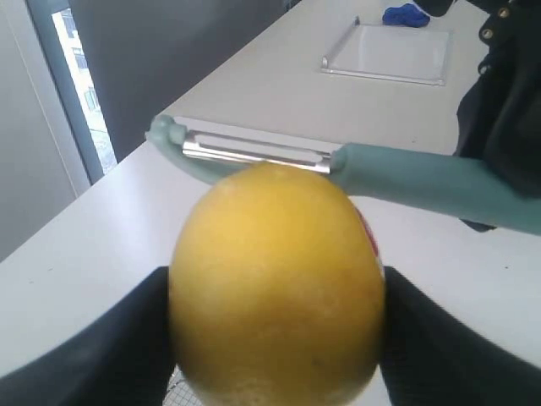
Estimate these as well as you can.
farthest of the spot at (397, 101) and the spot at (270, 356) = The spot at (397, 101).
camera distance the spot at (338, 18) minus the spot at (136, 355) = 1.304 m.
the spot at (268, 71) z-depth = 1.038 m.
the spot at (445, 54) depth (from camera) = 1.096 m.
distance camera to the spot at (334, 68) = 1.020 m.
